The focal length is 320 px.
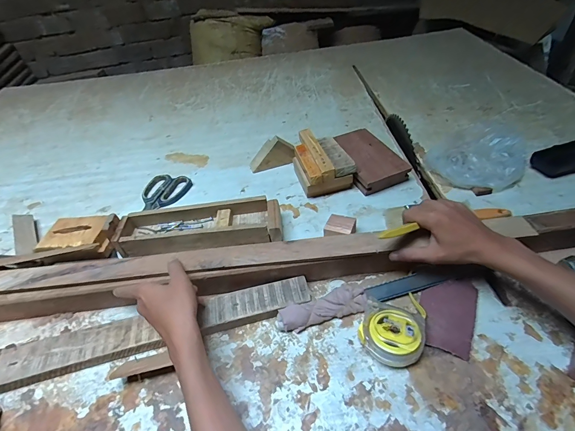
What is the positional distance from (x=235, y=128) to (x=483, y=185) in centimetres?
56.1

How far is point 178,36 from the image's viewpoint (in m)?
1.76

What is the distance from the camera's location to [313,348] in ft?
1.26

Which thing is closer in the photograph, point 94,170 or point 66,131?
point 94,170

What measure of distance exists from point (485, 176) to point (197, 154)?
591 mm

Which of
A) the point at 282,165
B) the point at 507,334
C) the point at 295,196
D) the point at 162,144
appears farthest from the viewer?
the point at 162,144

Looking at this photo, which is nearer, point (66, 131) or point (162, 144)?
point (162, 144)

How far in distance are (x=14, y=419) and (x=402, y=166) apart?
638mm

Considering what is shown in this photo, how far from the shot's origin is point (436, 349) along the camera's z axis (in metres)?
0.37

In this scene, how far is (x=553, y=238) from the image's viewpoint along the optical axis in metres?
0.42

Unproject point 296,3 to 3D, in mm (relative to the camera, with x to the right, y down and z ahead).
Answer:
(50, -1182, 1759)

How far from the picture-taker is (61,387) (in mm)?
385

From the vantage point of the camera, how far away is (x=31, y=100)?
1064 millimetres

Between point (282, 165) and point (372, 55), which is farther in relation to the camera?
point (372, 55)

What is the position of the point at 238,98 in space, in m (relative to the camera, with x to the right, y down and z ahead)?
(-0.143, -0.345, 0.929)

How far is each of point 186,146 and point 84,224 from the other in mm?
309

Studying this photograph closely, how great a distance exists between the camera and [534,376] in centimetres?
33.9

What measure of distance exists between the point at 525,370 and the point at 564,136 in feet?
1.79

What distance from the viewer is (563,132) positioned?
66.2 centimetres

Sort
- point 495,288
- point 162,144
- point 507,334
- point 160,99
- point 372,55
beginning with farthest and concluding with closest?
point 372,55 → point 160,99 → point 162,144 → point 495,288 → point 507,334

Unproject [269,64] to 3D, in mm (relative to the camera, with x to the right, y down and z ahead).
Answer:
(-63, -526, 1098)

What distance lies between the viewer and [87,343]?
40.1 cm

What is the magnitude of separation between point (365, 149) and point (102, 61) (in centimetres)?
188.0
